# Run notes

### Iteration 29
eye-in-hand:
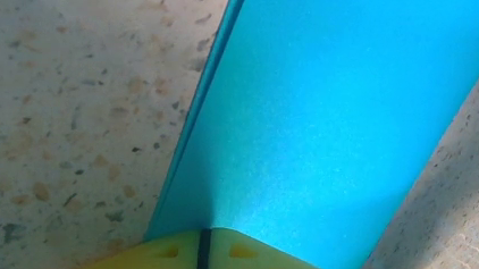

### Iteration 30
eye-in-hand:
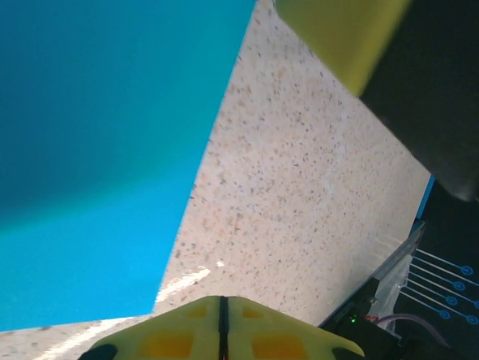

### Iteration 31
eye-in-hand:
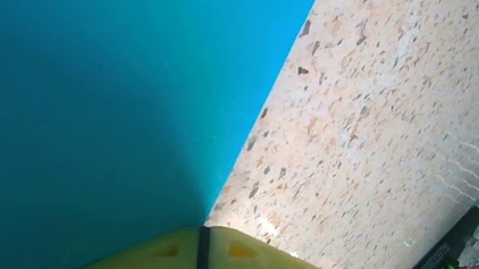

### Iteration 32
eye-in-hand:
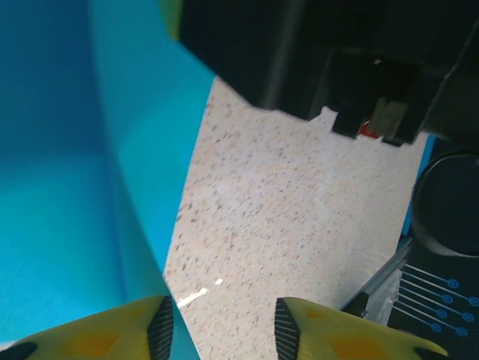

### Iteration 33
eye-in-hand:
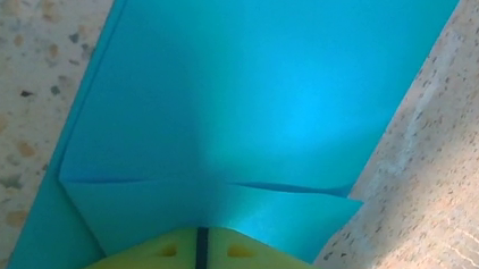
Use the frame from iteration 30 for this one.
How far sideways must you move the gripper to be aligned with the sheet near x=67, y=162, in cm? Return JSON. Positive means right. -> {"right_cm": -5.3}
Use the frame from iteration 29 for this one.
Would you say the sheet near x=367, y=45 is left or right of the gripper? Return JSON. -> {"value": "right"}
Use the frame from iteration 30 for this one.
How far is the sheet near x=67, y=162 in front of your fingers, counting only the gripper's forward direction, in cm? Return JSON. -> {"value_cm": 2.9}
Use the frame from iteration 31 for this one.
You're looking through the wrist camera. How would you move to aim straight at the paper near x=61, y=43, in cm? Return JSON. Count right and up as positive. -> {"right_cm": -1.7, "up_cm": 5.4}
